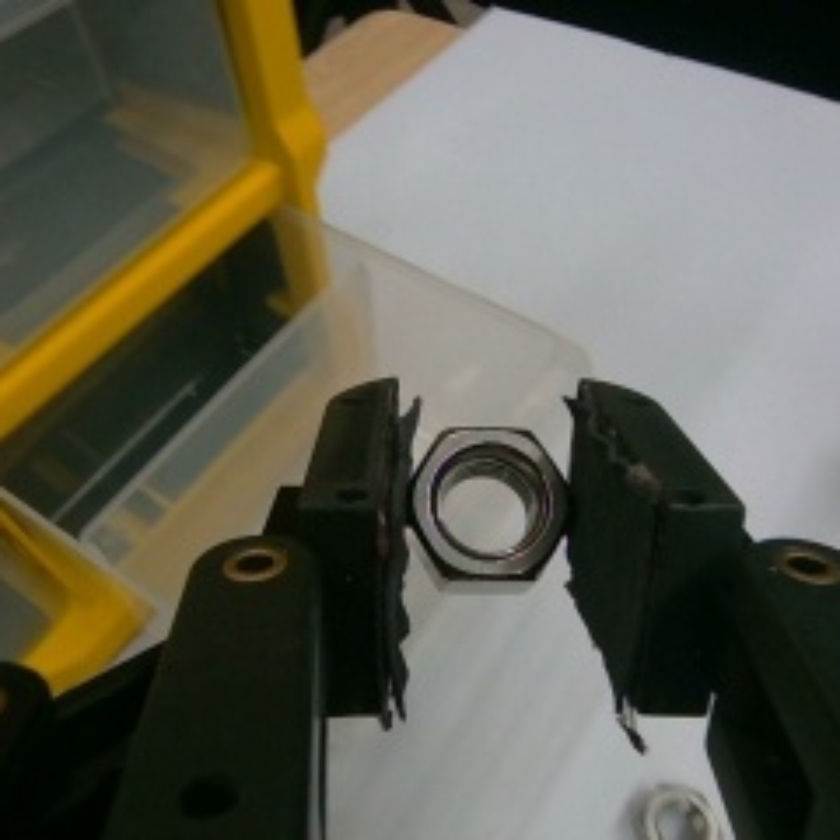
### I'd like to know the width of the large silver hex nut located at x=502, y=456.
The width across the large silver hex nut located at x=502, y=456 works out to 1.8 centimetres.

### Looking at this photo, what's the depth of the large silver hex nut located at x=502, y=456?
From the lens, the large silver hex nut located at x=502, y=456 is about 8.9 centimetres away.

